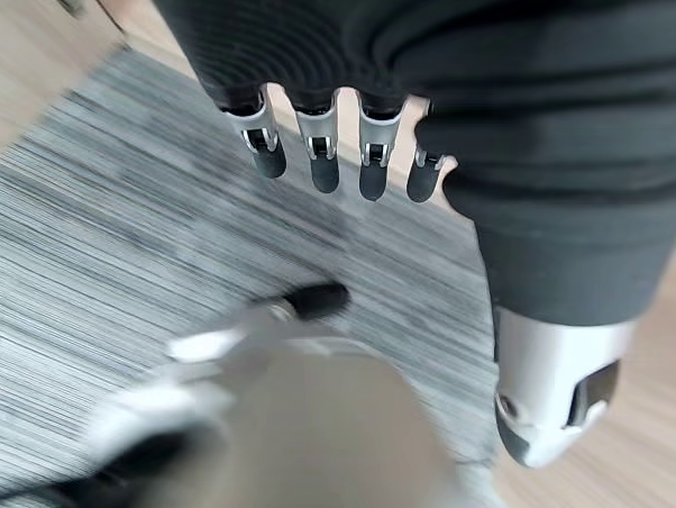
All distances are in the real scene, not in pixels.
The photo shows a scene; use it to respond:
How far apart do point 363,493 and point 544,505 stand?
654 mm

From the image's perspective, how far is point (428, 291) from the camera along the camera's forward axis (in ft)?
1.899

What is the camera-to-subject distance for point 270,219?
564 mm

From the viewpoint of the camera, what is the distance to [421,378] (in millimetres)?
561

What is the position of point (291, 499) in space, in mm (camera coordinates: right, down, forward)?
(-13, 69, 95)

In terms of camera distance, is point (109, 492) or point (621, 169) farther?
point (109, 492)

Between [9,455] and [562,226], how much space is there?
28.85 inches

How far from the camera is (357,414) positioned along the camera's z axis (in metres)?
0.134

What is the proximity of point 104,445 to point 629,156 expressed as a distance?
0.159 meters

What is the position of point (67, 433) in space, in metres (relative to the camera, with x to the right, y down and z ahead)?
(-0.391, 0.260, 0.503)

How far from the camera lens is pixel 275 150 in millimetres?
167

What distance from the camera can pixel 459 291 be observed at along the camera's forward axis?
584mm

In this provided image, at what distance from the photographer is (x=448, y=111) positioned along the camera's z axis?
0.056m

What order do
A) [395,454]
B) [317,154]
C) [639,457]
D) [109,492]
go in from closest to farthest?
[109,492]
[395,454]
[317,154]
[639,457]

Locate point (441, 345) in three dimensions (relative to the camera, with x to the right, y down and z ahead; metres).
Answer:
(0.172, 0.152, 0.570)

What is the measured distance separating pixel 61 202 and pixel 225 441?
0.576 metres

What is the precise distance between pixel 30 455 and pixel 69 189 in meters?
0.390

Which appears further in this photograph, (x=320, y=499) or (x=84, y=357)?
(x=84, y=357)

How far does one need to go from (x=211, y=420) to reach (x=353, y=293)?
44.8cm

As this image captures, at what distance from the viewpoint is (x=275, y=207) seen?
568 millimetres

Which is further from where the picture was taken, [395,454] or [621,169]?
[395,454]

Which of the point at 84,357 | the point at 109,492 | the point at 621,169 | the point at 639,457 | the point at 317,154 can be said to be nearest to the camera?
the point at 621,169

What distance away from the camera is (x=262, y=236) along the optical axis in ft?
1.838
